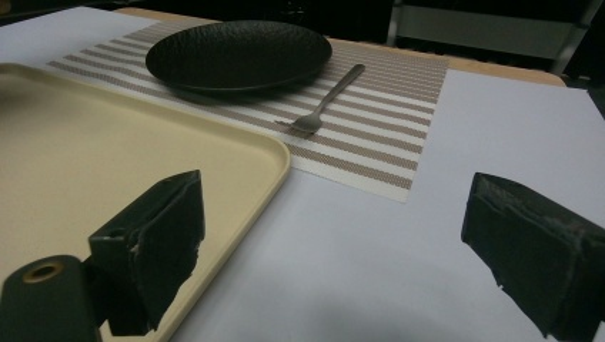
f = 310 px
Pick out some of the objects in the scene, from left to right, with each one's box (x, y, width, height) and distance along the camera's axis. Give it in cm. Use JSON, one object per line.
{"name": "beige tray", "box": [0, 64, 290, 277], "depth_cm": 24.2}
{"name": "striped placemat", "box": [49, 20, 398, 182], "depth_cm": 26.5}
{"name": "black plate", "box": [146, 20, 186, 71], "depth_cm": 37.9}
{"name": "silver fork", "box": [275, 64, 90, 70], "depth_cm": 27.9}

